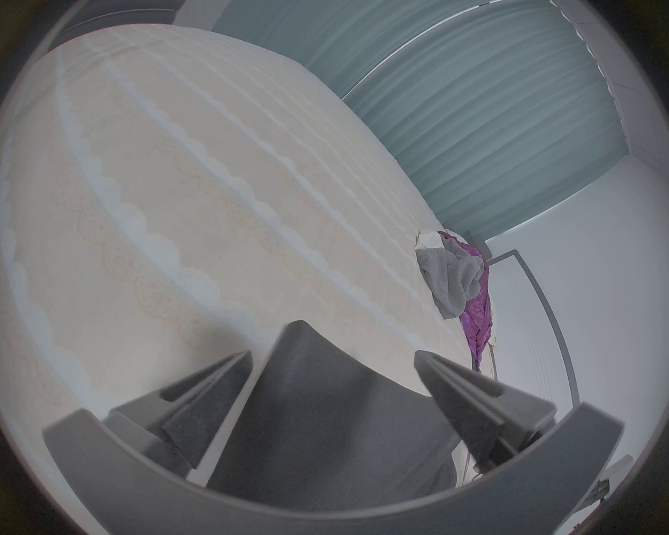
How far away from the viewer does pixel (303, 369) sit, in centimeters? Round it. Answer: 10 cm
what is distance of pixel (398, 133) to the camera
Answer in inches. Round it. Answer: 44 in
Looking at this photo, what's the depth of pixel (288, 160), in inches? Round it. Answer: 7 in
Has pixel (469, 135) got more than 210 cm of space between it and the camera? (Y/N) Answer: N
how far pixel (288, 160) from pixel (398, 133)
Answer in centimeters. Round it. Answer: 138 cm
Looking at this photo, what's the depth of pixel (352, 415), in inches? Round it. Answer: 4 in
